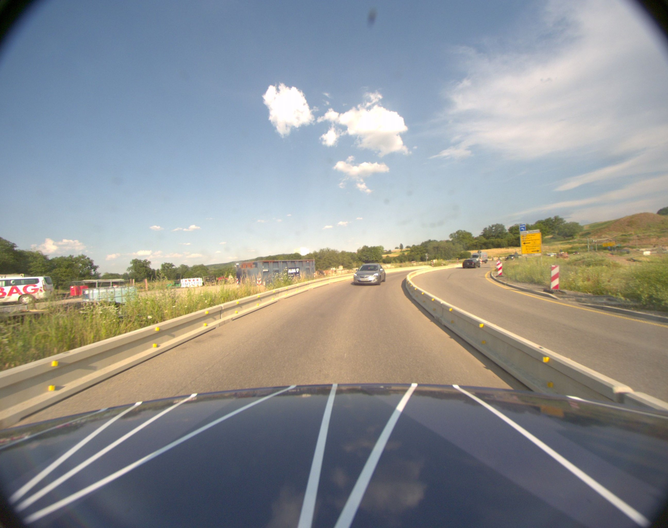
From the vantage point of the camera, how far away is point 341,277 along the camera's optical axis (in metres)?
20.2

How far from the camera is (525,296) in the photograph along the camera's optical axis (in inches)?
417

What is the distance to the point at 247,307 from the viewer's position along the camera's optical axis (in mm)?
7281

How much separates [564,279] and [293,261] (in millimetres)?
16828

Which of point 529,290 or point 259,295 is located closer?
point 259,295

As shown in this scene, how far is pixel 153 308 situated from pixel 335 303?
20.1 ft

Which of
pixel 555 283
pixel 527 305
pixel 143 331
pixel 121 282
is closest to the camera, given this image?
pixel 143 331

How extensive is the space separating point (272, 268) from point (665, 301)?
17144mm

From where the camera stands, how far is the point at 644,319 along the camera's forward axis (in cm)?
601

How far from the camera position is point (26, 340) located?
3.07 meters

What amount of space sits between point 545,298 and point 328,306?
909 centimetres

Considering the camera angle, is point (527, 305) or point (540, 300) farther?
point (540, 300)

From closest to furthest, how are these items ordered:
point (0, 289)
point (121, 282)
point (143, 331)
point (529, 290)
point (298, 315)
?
point (143, 331)
point (298, 315)
point (529, 290)
point (0, 289)
point (121, 282)

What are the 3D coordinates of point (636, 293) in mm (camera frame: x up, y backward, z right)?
(-793, -6861, 8803)

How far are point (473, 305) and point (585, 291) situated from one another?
708 cm

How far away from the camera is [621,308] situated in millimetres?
6721

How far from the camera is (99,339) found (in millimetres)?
3526

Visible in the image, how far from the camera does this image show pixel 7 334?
10.0 feet

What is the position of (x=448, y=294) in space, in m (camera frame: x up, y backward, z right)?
(-1.36, -11.31, 5.46)

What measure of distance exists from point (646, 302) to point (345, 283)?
13942mm

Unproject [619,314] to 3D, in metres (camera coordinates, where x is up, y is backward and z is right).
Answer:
(-1.32, -6.53, 7.91)

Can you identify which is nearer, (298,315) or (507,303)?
(298,315)

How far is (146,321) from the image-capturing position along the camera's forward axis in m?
5.27
